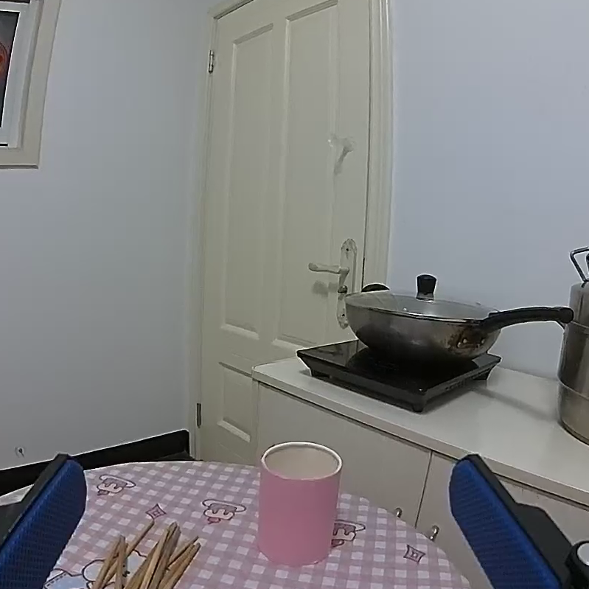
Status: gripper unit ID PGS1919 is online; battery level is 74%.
Grasp planning: width of the holder at [299, 503], in millimeters? Answer: 79 millimeters
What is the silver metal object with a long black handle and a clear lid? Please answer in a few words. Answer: A lidded frying pan
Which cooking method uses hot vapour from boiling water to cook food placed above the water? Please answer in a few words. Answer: Steaming
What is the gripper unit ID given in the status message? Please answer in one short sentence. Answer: The gripper unit ID is PGS1919.
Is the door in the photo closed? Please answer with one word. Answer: Yes
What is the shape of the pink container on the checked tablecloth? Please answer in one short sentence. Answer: The pink container is cylindrical.
